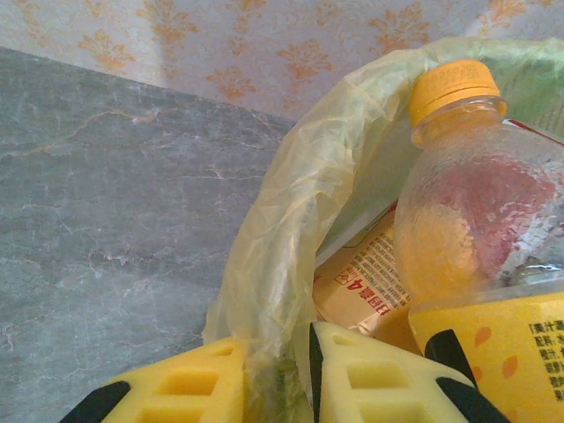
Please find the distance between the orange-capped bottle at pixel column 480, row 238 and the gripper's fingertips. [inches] 2.3 in
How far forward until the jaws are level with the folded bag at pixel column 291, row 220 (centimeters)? 1.3 cm
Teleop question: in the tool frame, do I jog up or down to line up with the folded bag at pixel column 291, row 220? up
